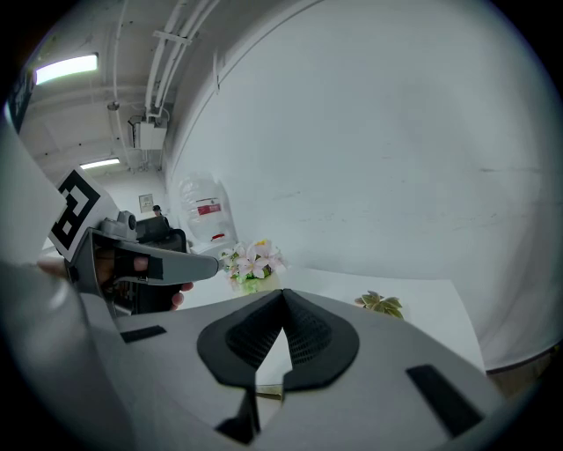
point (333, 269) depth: 505 millimetres
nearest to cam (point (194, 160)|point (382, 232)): point (382, 232)
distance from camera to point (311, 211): 518 millimetres
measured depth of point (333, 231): 476 millimetres
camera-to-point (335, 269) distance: 500 millimetres
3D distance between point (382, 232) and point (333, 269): 238 millimetres
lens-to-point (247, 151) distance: 672 millimetres
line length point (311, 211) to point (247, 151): 499 millimetres
